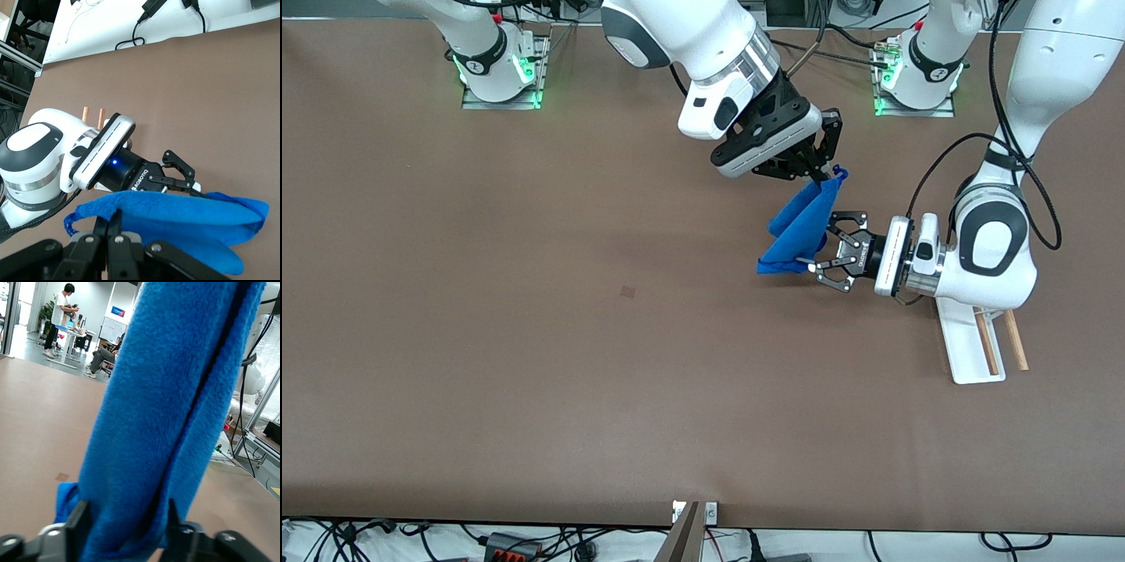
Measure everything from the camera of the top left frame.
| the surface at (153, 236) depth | 17 centimetres. |
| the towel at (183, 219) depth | 17 centimetres. |
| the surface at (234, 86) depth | 60 centimetres. |
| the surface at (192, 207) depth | 17 centimetres. |
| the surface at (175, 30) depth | 75 centimetres. |
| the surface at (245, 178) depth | 53 centimetres. |
